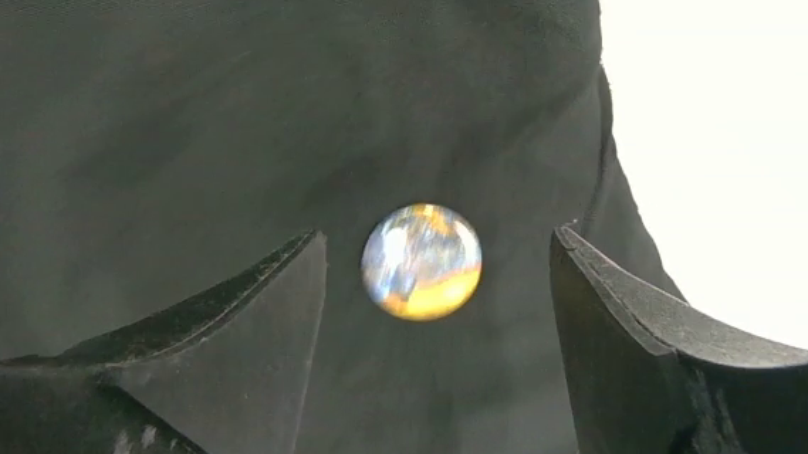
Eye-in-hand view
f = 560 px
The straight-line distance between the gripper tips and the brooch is seven centimetres.
